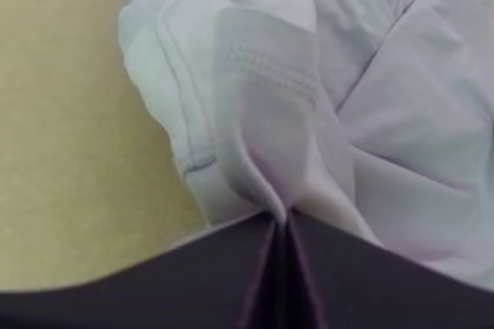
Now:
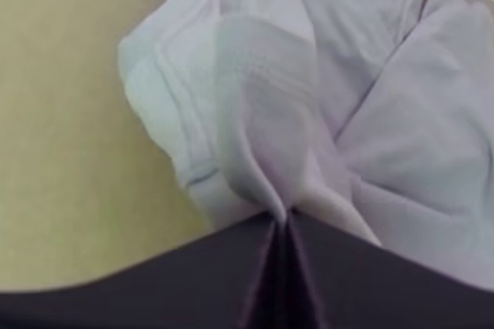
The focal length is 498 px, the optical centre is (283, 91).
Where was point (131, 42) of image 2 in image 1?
[131, 10]
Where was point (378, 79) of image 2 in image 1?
[379, 50]
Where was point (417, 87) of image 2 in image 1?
[419, 59]
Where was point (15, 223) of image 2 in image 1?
[10, 199]
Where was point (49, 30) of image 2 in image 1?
[45, 4]
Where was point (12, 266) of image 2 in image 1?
[8, 243]
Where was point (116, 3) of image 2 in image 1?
out of view
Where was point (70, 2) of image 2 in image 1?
out of view
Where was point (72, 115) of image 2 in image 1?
[69, 88]
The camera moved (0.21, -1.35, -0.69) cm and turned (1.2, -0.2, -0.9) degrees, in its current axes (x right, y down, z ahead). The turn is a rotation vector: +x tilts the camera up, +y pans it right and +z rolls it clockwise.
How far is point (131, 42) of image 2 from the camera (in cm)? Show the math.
Same point in image 1: (131, 10)
Lens distortion: too large to triangulate
Depth ≈ 32.9 cm
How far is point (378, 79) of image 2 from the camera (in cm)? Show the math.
Same point in image 1: (379, 50)
Lens distortion: small
Without the rotation = (379, 50) rotated by (-1.2, 0.2, 0.9) degrees = (381, 62)
Parallax in y = 62 − 79 = -17 px
Pixels from centre = 62 − 91 = -29 px
Depth = (focal length × move down − pixels from centre × move ahead) / parallax = (498 × (-1.35) − (-29) × (-0.69)) / (-17) = (-672.3 − 20.01) / (-17) = -692.31 / (-17) = 40.7 cm
